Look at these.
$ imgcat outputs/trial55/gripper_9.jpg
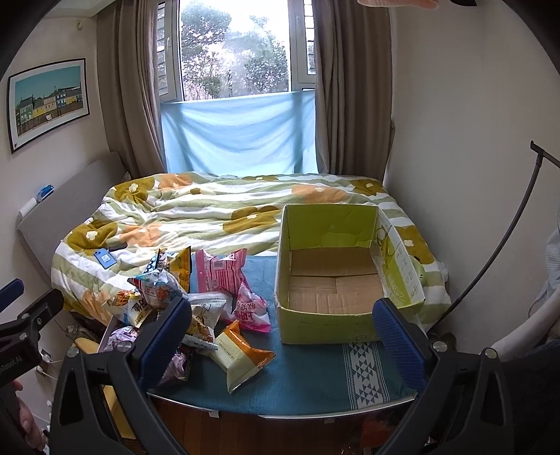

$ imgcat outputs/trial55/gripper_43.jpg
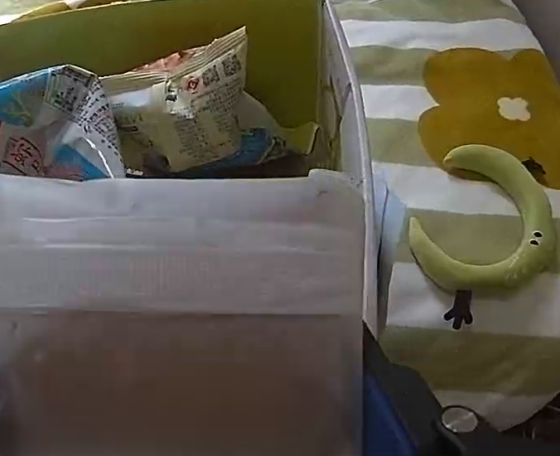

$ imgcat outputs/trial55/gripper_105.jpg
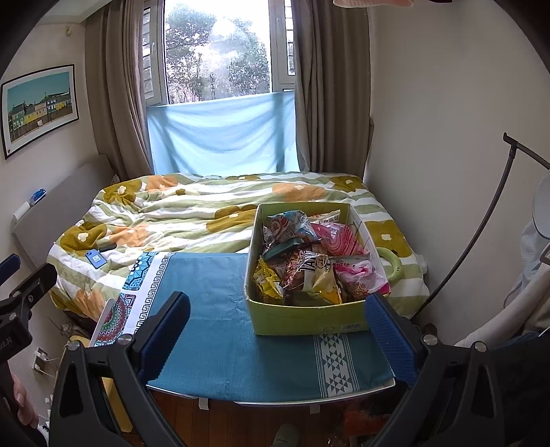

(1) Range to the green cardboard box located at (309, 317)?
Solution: approx. 30.4 cm
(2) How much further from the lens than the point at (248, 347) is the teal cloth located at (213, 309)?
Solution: approx. 6.8 cm
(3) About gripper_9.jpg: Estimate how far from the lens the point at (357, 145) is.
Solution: approx. 131.7 cm
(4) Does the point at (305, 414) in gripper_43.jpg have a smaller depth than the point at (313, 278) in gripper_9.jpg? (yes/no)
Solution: yes
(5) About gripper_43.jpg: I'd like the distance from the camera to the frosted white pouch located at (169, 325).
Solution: approx. 8.7 cm
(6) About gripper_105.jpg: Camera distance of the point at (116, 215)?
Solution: approx. 95.7 cm
